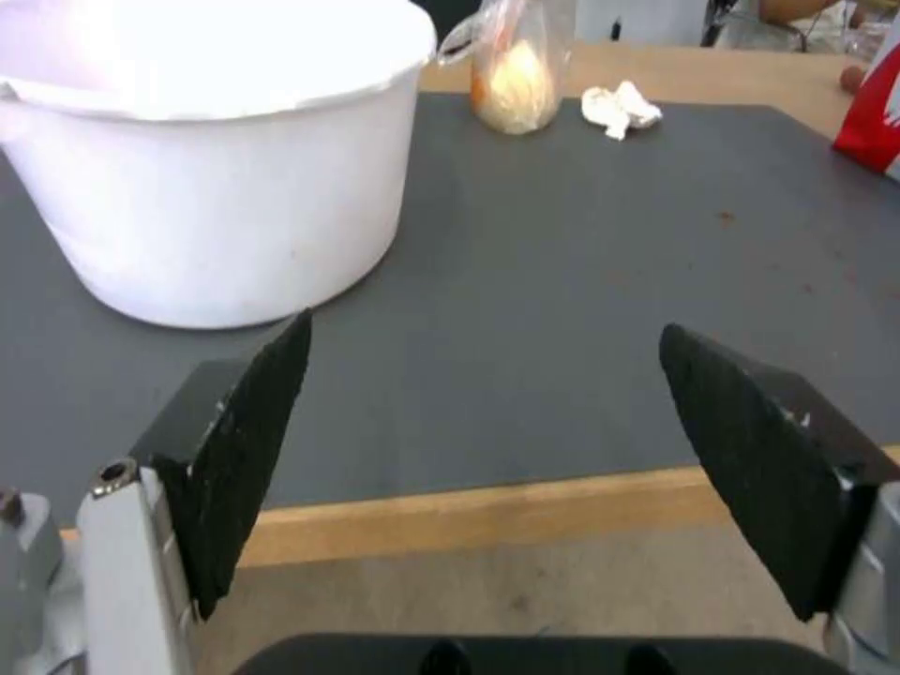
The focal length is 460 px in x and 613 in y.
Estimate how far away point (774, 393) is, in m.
0.088
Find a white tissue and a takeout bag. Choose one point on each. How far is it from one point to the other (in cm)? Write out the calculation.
White tissue: at (620, 109), depth: about 43.9 cm
Takeout bag: at (870, 132), depth: about 41.7 cm
Offset in the image plane: about 22.5 cm
Depth offset = 43.9 - 41.7 = 2.2 cm
Distance = sqrt(offset in the image plane^2 + depth offset^2) = sqrt(22.5^2 + 2.2^2) = 22.6 cm
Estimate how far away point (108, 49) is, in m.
0.263
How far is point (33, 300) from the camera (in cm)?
22.3
